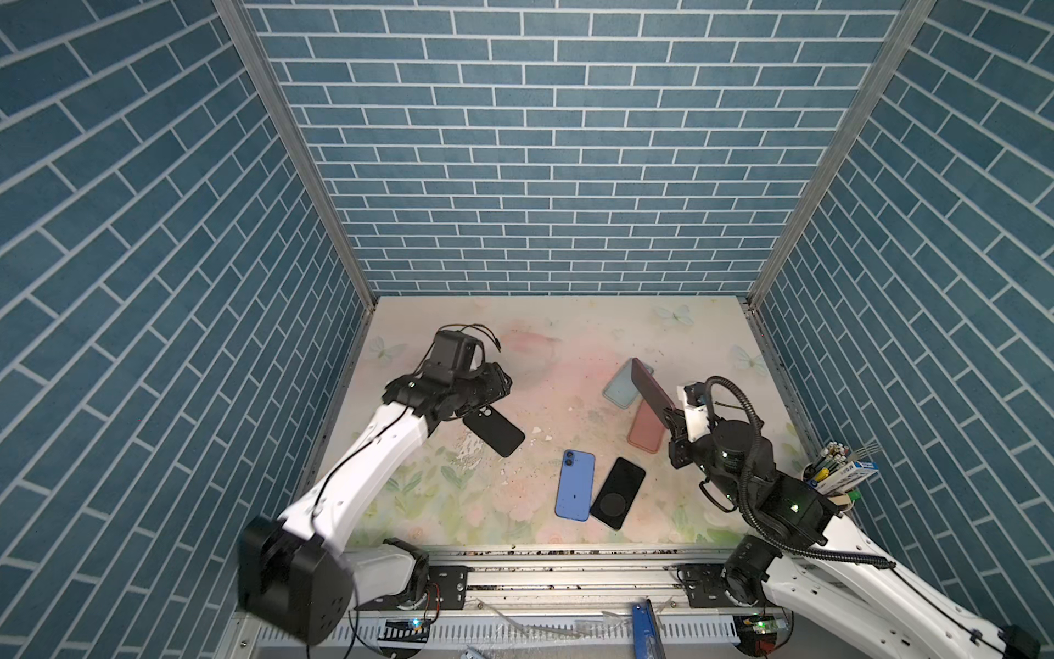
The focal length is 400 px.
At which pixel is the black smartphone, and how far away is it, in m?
(618, 490), 0.870 m
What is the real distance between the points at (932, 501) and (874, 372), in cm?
24.6
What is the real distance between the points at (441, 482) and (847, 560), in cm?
71.8
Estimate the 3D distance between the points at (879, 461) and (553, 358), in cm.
73.5
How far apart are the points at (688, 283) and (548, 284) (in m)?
0.426
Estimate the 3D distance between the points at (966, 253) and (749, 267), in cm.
55.7
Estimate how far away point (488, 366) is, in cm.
71.4
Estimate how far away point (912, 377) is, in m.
0.734
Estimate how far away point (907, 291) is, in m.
0.745
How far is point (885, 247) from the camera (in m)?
0.795
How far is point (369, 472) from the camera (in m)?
0.461
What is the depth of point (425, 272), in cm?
118.4
